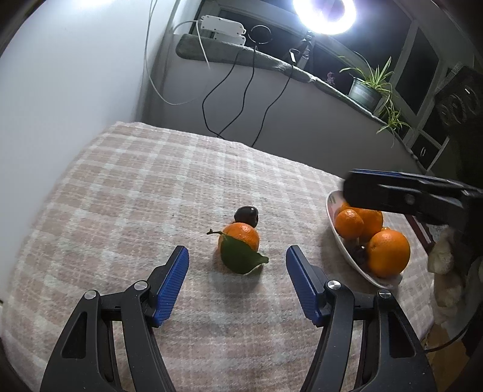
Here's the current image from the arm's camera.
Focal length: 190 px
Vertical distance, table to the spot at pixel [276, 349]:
0.0 cm
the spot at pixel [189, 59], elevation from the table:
11.6 cm
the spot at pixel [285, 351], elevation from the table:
0.0 cm
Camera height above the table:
14.7 cm
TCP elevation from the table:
3.8 cm
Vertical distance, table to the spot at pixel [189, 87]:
2.8 cm
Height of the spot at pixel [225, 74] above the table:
9.5 cm
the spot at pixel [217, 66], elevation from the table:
11.2 cm
